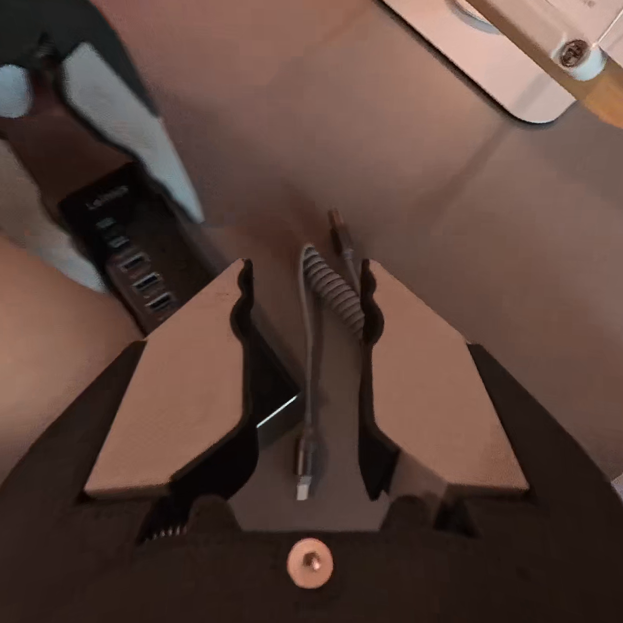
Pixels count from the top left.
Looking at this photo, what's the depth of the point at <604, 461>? 9.5 in
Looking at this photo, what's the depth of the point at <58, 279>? 8.8 in
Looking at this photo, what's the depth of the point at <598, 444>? 9.5 in
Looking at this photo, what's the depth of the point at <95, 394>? 3.1 in
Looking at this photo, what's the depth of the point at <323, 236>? 9.9 in
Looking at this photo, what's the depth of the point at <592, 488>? 2.5 in
